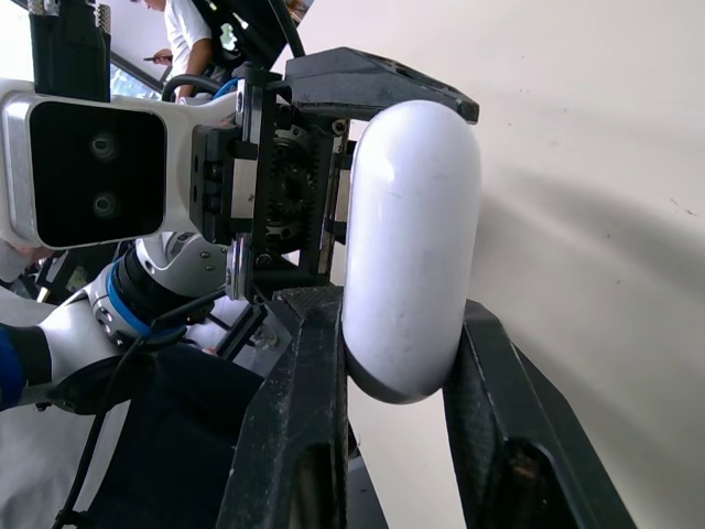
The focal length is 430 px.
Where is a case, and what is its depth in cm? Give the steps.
Pixel: (413, 244)
Edge pixels: (396, 404), (423, 101)
Apparent size = √((423 − 396)² + (404 − 101)²) = 304 px
Actual size ≈ 5.0 cm
Distance from the camera = focal length × actual size / apparent size = 430 × 5.0 / 304 = 7.1 cm
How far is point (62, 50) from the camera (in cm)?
12.9
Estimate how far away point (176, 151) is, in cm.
15.1
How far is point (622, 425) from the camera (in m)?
0.135
